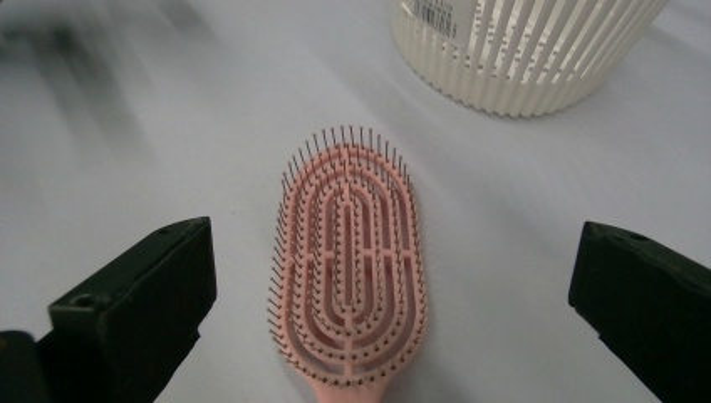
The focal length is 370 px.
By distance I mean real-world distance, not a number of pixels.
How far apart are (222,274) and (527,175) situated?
17.4 centimetres

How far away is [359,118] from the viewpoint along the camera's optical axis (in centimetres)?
23.0

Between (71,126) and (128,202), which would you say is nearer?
(128,202)

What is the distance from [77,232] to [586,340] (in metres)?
0.27

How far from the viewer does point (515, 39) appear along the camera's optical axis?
0.17 meters

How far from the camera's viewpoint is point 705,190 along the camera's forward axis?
0.19 metres

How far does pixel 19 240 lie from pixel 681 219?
14.26 inches

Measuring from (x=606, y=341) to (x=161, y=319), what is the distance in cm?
9.2

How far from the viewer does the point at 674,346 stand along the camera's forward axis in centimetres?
6.5

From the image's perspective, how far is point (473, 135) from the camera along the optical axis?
217 millimetres

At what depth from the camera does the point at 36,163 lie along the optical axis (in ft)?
0.78

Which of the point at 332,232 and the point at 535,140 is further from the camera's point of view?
the point at 535,140

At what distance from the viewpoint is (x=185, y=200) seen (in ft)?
0.70

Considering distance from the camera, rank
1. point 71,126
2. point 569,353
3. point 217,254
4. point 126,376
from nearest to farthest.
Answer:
point 126,376 < point 569,353 < point 217,254 < point 71,126

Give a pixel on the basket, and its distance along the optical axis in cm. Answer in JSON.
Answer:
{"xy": [518, 51], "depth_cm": 18.1}

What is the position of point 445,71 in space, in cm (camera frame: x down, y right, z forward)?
(-7.6, 5.3, 21.3)

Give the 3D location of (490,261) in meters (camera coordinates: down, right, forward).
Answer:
(0.030, 0.068, 0.182)

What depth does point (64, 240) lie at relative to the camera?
8.17 inches
